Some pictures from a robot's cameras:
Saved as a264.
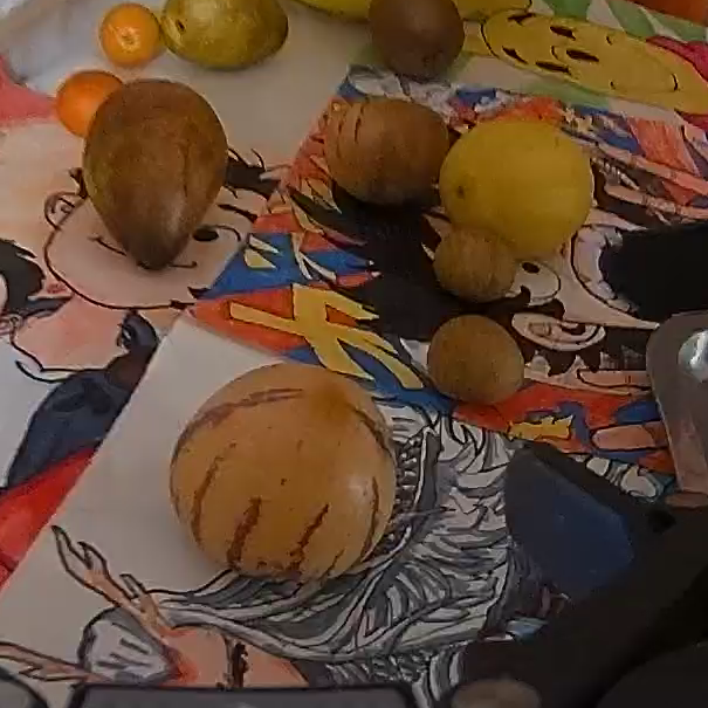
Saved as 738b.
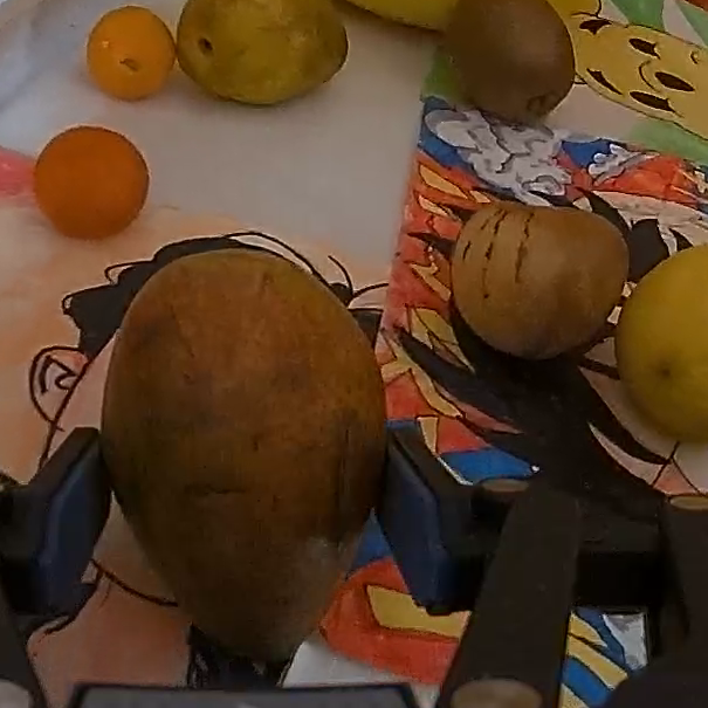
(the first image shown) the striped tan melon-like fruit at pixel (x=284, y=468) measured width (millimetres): 50
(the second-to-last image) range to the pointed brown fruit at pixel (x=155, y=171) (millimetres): 287
